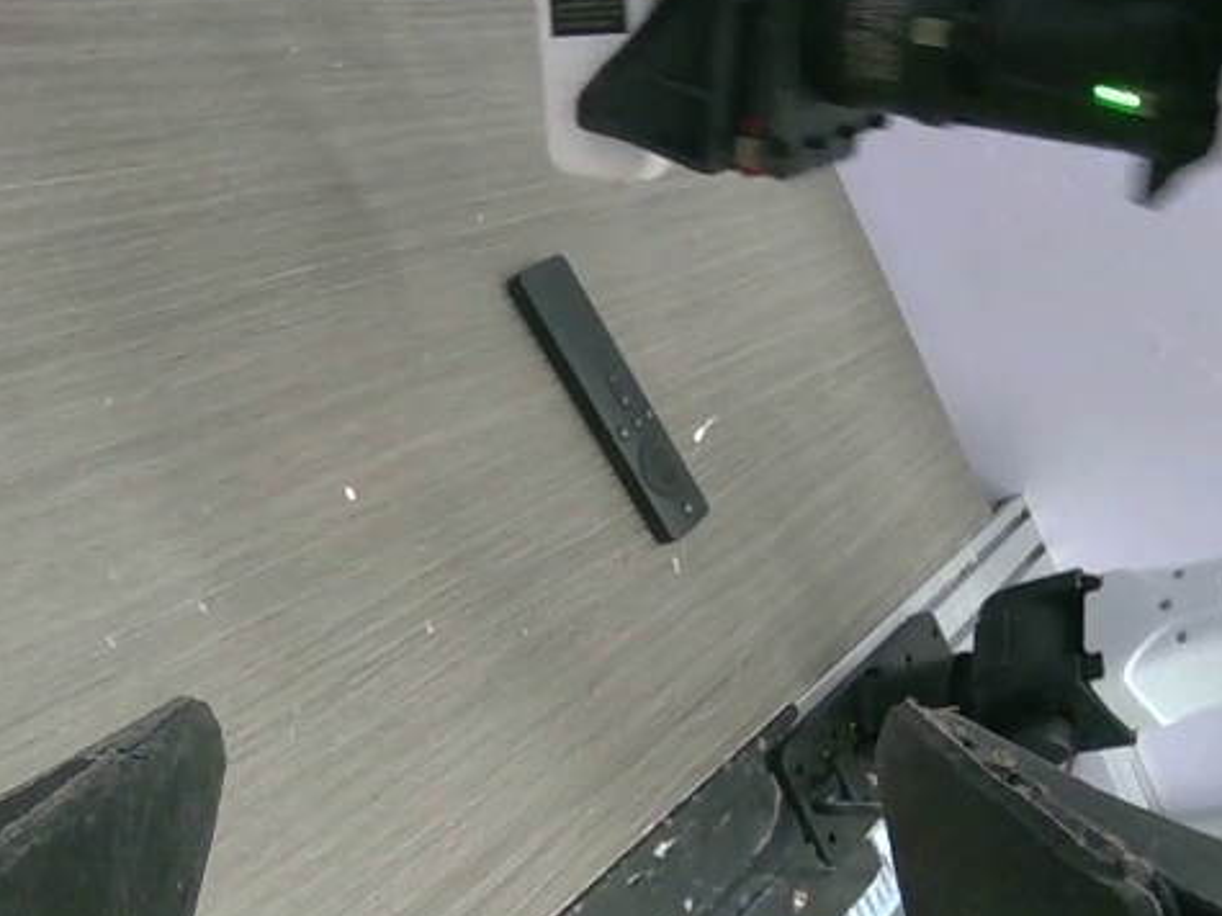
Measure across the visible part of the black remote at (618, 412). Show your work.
Actual size ~ 14.9 cm
Edge pixels: (532, 268), (688, 528)
Apparent size = sqrt((688 - 532)**2 + (528 - 268)**2) = 303 px
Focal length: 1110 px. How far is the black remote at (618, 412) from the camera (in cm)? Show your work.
Distance = focal length * actual size / apparent size = 1110 * 14.9 / 303 = 54.6 cm
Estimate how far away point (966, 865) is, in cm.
11.6
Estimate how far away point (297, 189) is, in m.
0.465
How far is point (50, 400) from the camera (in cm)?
37.0
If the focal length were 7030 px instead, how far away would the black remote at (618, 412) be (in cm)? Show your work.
Distance = focal length * actual size / apparent size = 7030 * 14.9 / 303 = 345.7 cm
